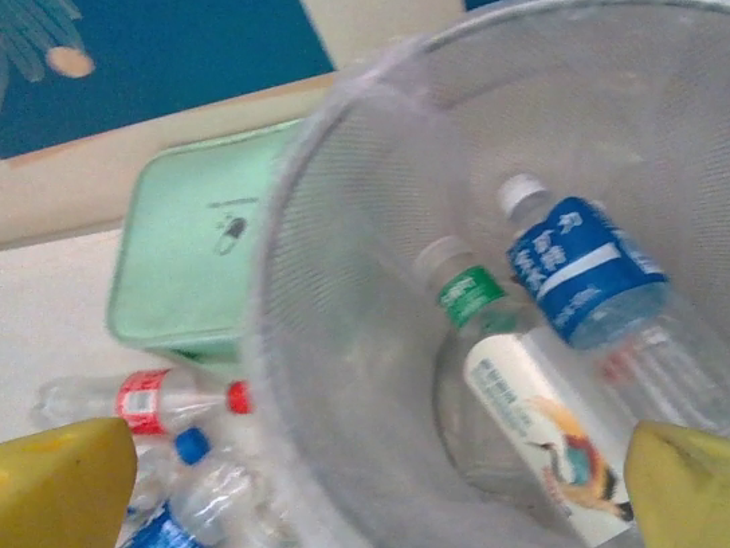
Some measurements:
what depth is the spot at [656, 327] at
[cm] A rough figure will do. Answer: 27
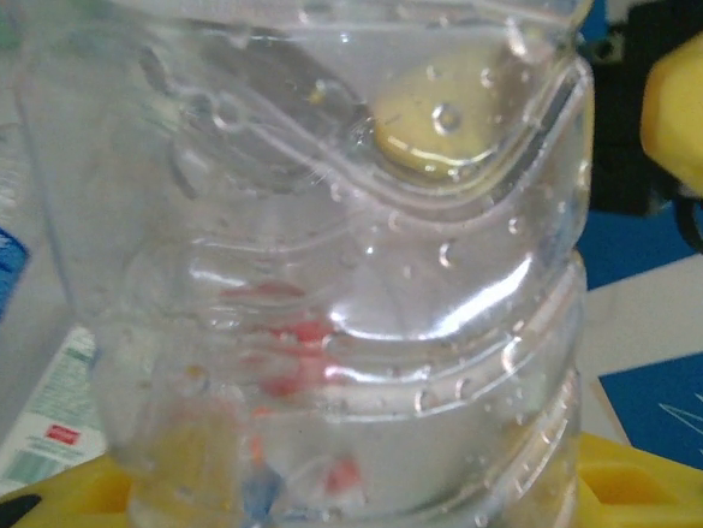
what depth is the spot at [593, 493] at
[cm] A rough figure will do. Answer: 6
